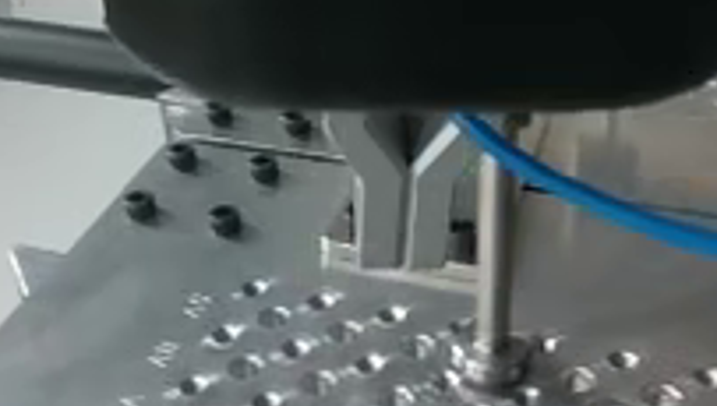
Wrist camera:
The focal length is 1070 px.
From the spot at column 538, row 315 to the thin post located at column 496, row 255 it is 1.7 inches.
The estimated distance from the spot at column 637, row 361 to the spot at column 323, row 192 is 4.5 inches.
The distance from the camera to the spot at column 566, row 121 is 14.5 inches.
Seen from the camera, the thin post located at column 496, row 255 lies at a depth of 9.9 inches.
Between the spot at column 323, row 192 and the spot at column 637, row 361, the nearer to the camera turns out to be the spot at column 637, row 361.
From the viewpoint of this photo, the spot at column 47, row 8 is 75.8 inches away.
